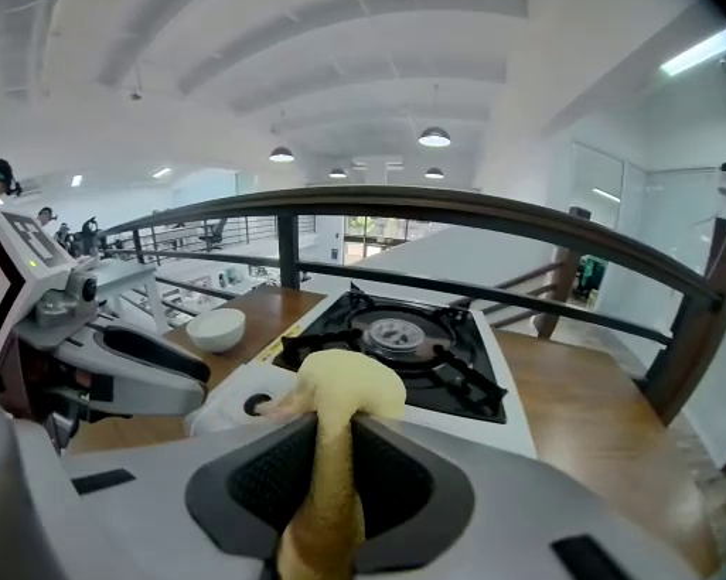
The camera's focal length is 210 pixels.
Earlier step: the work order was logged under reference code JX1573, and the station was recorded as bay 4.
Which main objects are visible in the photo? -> Gripper, yellow cloth, gas stove, white bowl, wooden table, railing, hanging lamps
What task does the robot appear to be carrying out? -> The robot appears to be wiping a gas stove with a yellow cloth.
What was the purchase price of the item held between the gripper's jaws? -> The purchase price cannot be determined from the photo.
Who's closer to the camera, the spot at (212, 461) or the spot at (258, 399)? Use a full sentence. -> Of the spot at (212, 461) and the spot at (258, 399), the lower depth value goes to the spot at (212, 461).
Q: distance between the yellow cloth at (340, 388) and the spot at (258, 399) (cm)? Roughly is fine. Use a full sentence. -> Measured point to point, the yellow cloth at (340, 388) and the spot at (258, 399) are 9 centimetres apart.
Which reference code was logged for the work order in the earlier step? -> JX1573
What depth does the camera see the yellow cloth at (340, 388) at (cm)? Roughly is fine. Use a full sentence. -> The camera is separated from the yellow cloth at (340, 388) by 11 centimetres.
